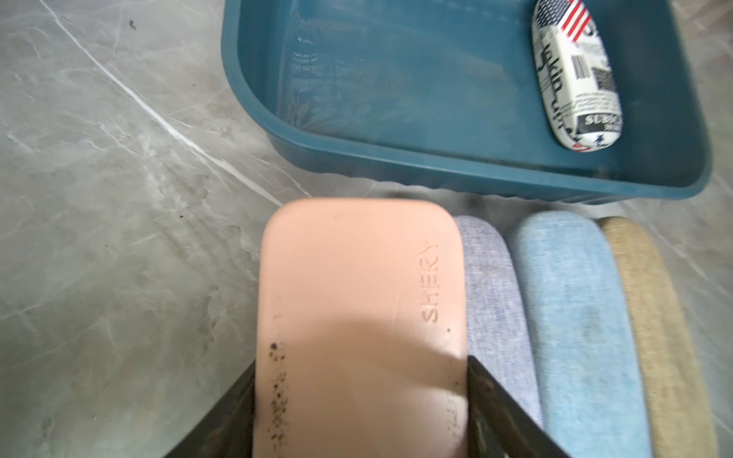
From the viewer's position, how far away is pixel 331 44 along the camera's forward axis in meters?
0.218

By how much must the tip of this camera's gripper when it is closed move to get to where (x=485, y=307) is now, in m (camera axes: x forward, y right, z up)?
(0.039, 0.063, 0.011)

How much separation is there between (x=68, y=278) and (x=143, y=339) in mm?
55

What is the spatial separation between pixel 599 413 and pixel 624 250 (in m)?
0.094

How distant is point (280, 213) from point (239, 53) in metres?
0.098

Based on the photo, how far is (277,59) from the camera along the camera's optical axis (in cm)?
20.0

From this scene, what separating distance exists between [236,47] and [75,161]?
137 mm

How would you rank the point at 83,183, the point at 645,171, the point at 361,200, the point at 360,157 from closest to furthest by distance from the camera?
1. the point at 361,200
2. the point at 360,157
3. the point at 83,183
4. the point at 645,171

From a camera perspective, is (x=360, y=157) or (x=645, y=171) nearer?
(x=360, y=157)

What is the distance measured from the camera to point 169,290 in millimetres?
163

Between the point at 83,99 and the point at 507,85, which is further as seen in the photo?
the point at 507,85

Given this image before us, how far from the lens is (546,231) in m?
0.151

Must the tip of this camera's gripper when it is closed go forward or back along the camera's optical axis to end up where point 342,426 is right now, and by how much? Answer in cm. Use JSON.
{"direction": "back", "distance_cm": 2.2}

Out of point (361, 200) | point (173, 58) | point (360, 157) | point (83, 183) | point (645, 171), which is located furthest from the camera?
point (645, 171)

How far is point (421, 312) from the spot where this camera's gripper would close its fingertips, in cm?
3.4

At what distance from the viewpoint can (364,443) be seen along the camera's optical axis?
73mm

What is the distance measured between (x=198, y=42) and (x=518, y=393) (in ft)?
0.997

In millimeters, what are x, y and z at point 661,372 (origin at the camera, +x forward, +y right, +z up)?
(146, 169, -78)

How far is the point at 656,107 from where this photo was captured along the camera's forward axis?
0.230 meters

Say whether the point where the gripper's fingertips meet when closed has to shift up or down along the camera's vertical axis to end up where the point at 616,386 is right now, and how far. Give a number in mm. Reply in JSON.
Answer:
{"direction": "down", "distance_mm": 29}

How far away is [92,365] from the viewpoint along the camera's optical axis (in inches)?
5.80

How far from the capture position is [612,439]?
131 millimetres

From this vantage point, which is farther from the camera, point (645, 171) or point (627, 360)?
point (645, 171)

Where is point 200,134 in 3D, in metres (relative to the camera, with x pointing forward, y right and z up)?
(0.186, -0.119, 0.062)

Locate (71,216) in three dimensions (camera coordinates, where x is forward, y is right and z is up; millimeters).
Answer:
(159, -182, 5)

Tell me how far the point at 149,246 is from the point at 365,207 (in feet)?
0.531

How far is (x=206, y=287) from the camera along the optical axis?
0.168 m
